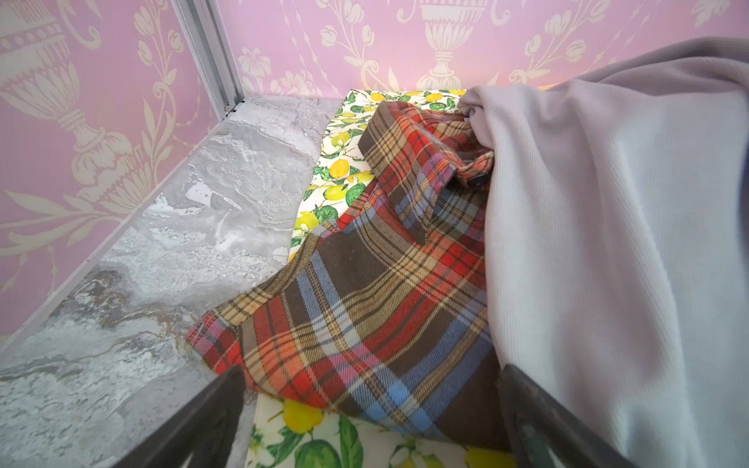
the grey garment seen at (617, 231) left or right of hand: right
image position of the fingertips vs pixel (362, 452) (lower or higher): higher
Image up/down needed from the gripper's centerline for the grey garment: up
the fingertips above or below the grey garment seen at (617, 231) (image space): below
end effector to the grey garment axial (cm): 2.7
